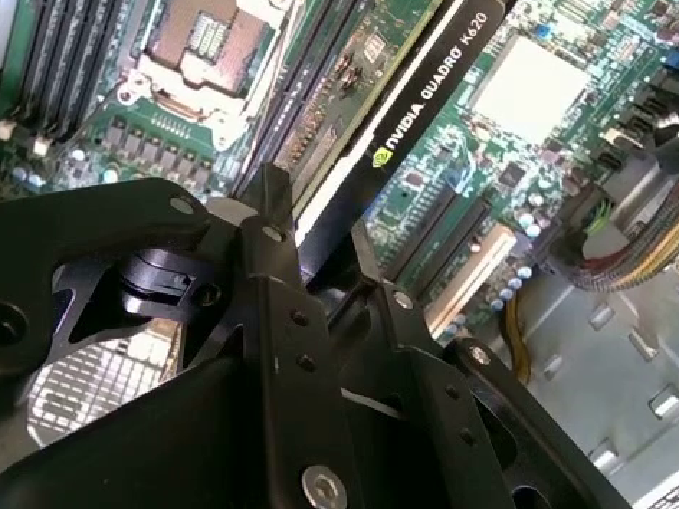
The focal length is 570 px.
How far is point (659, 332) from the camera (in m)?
0.26
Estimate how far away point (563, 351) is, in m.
0.31
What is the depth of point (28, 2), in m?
0.28
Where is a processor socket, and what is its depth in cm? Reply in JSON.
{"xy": [215, 17], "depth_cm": 27.8}
